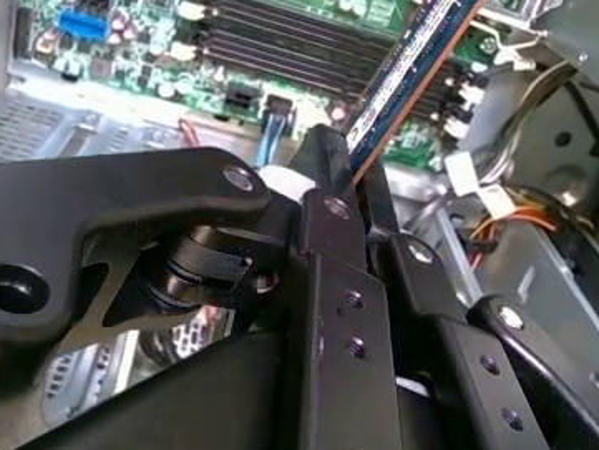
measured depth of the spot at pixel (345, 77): 0.344 m
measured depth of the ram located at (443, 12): 0.139 m
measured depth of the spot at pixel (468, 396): 0.085 m
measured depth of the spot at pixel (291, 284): 0.101 m
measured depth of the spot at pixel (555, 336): 0.318 m
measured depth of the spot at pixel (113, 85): 0.349 m
